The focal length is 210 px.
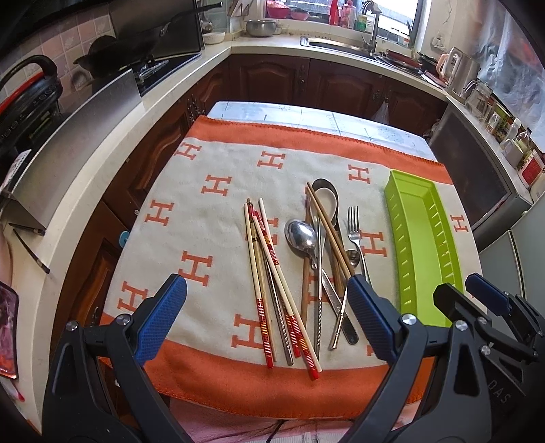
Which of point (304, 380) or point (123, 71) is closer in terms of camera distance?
point (304, 380)

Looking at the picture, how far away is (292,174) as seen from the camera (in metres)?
0.358

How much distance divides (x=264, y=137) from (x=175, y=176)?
0.195 metres

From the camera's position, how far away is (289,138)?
0.416 metres

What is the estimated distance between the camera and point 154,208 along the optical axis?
31.0 centimetres

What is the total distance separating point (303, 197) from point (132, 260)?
0.930 ft

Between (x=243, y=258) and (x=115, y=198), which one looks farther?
(x=115, y=198)

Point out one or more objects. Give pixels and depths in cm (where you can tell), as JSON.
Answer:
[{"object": "cloth", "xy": [211, 190], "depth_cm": 33.4}, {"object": "white ladle-like spoon", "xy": [326, 199], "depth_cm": 30.5}, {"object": "wok", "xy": [112, 61]}, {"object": "metal spoon", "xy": [301, 234], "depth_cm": 28.3}, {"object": "fork", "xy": [356, 232], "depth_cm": 29.7}, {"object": "empty green tray", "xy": [422, 238], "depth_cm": 29.1}]

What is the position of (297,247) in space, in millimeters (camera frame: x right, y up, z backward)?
(41, -44, -275)

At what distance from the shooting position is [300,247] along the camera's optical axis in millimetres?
274

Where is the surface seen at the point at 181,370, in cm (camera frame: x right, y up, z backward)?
(-10.2, -18.5, -18.1)

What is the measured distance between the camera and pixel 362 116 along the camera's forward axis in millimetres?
858

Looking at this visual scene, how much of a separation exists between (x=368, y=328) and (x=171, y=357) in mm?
230

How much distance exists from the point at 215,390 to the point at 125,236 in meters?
0.324

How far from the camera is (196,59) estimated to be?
0.540 m

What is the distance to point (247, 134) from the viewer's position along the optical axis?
0.420m

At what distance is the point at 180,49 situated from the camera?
1.948 ft

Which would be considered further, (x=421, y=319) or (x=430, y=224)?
(x=430, y=224)
